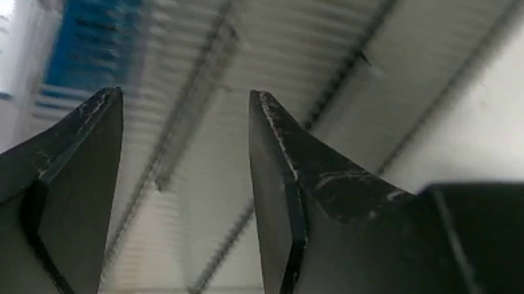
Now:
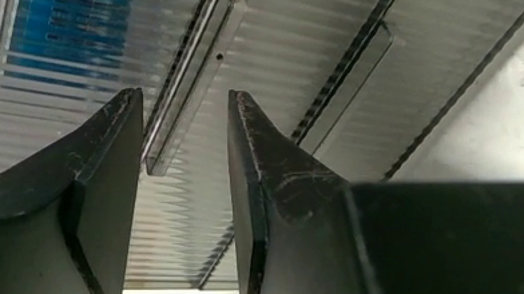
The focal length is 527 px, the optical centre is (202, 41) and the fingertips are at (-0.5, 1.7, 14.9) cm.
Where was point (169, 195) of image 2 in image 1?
[167, 209]
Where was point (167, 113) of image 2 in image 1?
[174, 135]
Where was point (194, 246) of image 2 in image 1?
[190, 256]
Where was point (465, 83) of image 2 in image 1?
[433, 105]
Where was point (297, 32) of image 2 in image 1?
[289, 65]
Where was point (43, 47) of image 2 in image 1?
[61, 78]
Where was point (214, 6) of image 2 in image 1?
[220, 44]
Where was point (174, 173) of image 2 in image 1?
[174, 188]
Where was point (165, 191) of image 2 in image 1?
[164, 206]
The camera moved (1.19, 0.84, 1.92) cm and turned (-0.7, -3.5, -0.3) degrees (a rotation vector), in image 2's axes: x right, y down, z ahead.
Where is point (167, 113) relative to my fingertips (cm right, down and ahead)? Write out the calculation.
Same point in image 1: (174, 135)
Lens distortion: small
With the camera's turn undone = (174, 135) rotated by (0.7, 3.5, 0.3) degrees = (206, 128)
Shift in x = 206 − 167 = 39 px
Pixels from centre = 206 − 202 = 4 px
Depth = (focal length × move right − pixels from centre × move ahead) ÷ shift = (527 × 1.19 − 4 × 1.92) ÷ 39 = (627.13 − 7.68) ÷ 39 = 619.45 ÷ 39 = 15.9 cm
Right of the camera = (x − centre x) × depth ÷ focal length = (167 − 202) × 15.9 ÷ 527 = -1.1 cm
Down from the camera = (y − centre y) × depth ÷ focal length = (113 − 41) × 15.9 ÷ 527 = 2.2 cm
Offset = (right, down, depth) − fingertips = (-1.1, 2.2, 15.9) − (-0.5, 1.7, 14.9) = (-0.6, 0.5, 1.0) cm
Between the fingers? maybe
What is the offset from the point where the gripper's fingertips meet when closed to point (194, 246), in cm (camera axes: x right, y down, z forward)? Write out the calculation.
Same point in image 1: (190, 256)
Lens distortion: small
With the camera's turn undone = (190, 256) rotated by (0.7, 3.5, 0.3) degrees = (221, 249)
Shift in x = 221 − 194 = 27 px
Pixels from centre = 221 − 202 = 19 px
Depth = (focal length × move right − pixels from centre × move ahead) ÷ shift = (527 × 1.19 − 19 × 1.92) ÷ 27 = (627.13 − 36.48) ÷ 27 = 590.65 ÷ 27 = 21.9 cm
Right of the camera = (x − centre x) × depth ÷ focal length = (194 − 202) × 21.9 ÷ 527 = -0.3 cm
Down from the camera = (y − centre y) × depth ÷ focal length = (246 − 41) × 21.9 ÷ 527 = 8.5 cm
Offset = (right, down, depth) − fingertips = (-0.3, 8.5, 21.9) − (-0.5, 1.7, 14.9) = (0.2, 6.8, 7.0) cm
Between the fingers? no
